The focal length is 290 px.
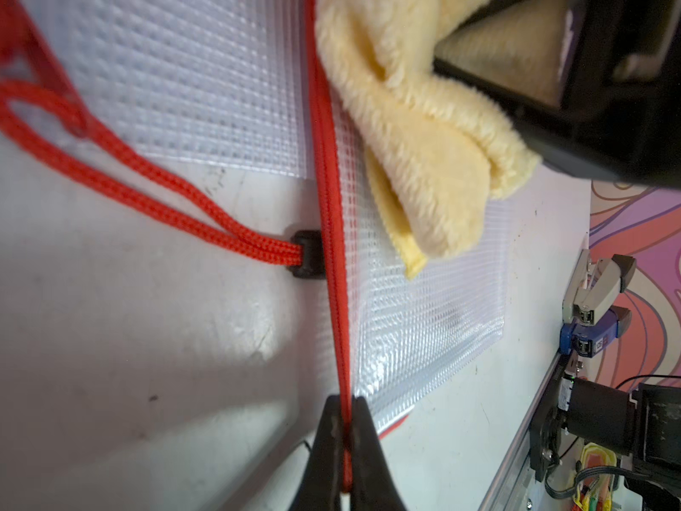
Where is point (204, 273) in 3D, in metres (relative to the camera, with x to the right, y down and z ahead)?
(-0.034, 0.004, 0.071)

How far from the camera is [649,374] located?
53.3 cm

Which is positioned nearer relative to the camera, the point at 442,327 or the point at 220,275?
the point at 220,275

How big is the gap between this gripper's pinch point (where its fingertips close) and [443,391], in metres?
0.09

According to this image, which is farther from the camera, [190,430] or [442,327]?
[442,327]

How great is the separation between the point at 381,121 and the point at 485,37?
0.04 meters

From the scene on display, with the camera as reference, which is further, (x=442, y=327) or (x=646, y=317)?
(x=646, y=317)

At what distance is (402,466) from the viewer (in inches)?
5.49

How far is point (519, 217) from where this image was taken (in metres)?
0.23

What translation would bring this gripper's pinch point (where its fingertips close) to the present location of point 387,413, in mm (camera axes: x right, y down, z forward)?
(20, 16, 31)

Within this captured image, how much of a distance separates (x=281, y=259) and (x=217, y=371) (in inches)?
1.28

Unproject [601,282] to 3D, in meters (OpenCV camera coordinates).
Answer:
(0.355, 0.034, 0.389)

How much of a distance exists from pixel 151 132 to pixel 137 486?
0.242 feet

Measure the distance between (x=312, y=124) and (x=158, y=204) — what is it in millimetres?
46

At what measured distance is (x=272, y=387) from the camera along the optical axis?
87 mm

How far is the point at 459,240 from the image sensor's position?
7.8cm

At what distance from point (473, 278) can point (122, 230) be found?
0.18 meters

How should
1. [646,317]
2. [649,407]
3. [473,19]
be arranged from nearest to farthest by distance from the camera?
[473,19], [649,407], [646,317]

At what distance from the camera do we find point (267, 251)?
81mm

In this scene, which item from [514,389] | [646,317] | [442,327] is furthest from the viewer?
[646,317]

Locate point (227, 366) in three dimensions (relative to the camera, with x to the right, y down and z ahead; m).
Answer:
(-0.030, 0.028, 0.077)

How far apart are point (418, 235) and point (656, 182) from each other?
0.06m

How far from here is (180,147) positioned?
6.4cm

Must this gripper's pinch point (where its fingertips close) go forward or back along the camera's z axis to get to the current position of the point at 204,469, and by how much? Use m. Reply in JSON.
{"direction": "back", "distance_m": 0.021}

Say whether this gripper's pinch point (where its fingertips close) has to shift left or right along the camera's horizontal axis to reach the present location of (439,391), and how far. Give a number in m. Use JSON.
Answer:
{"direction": "right", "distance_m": 0.055}

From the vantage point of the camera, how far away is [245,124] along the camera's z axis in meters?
0.07

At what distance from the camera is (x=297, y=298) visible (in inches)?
3.57
